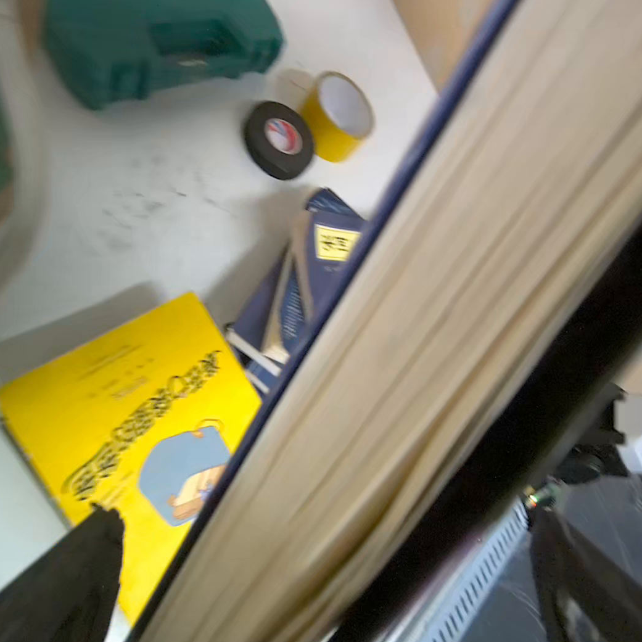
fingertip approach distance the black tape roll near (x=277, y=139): 43.4 cm
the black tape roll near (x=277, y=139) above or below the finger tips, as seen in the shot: Above
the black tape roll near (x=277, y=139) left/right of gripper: Left
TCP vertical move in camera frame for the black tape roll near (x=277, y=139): Up
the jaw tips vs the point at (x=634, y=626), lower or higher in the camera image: Higher
